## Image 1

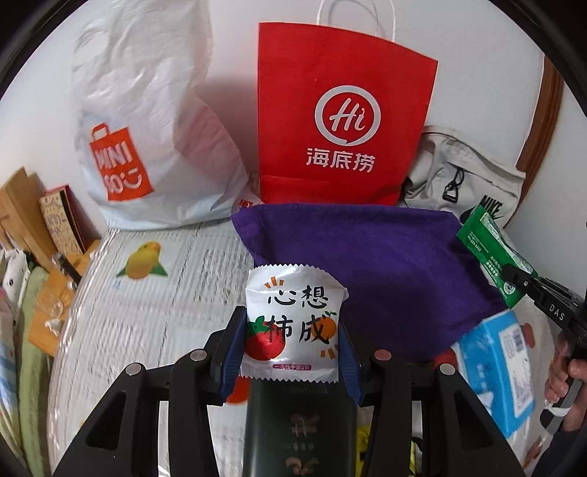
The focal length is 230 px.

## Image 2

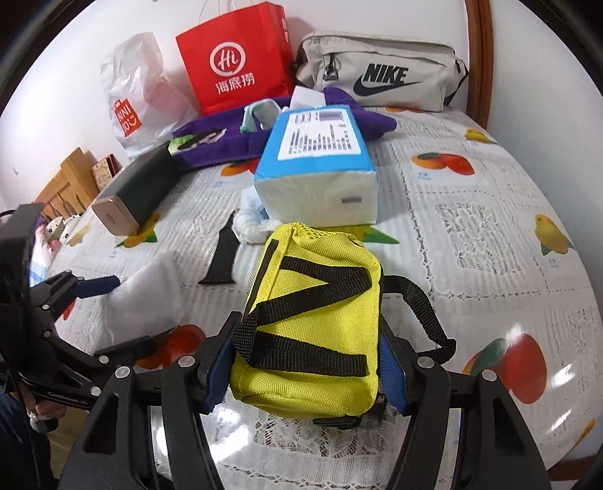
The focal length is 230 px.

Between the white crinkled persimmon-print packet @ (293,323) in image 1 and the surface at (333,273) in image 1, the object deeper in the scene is the surface at (333,273) in image 1.
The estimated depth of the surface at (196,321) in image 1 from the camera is 0.221m.
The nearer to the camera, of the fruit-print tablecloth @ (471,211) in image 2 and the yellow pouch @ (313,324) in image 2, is the yellow pouch.
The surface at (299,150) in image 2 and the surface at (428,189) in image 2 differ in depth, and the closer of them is the surface at (299,150) in image 2.
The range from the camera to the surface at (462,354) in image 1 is 0.205m.
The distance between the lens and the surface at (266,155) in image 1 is 0.288m.
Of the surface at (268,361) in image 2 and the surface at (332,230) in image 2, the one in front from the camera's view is the surface at (268,361) in image 2.
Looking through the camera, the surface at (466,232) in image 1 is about 0.224m away.
